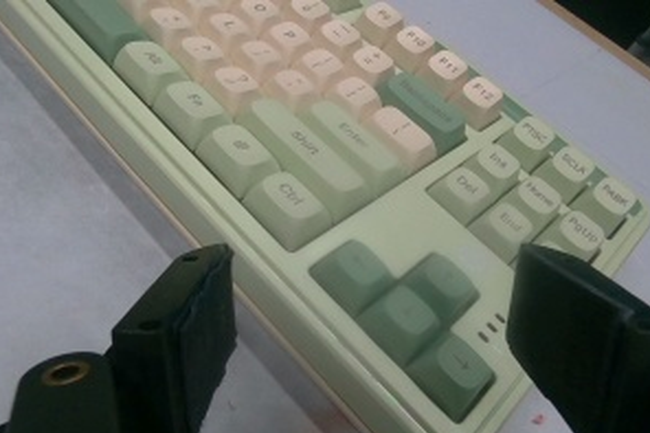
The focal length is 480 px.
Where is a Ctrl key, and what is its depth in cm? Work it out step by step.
Pixel: (286, 207)
Endpoints: (262, 182), (313, 236)
Size in the image = sqrt((313 - 262)^2 + (236 - 182)^2) = 74 px
Physical size: about 2.2 cm
Depth = focal length * physical size / size in the image = 480 * 2.2 / 74 = 14.3 cm
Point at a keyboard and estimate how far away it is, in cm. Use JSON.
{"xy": [328, 146], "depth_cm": 15.7}
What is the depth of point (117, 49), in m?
0.161
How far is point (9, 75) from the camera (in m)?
0.173
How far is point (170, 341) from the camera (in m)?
0.071
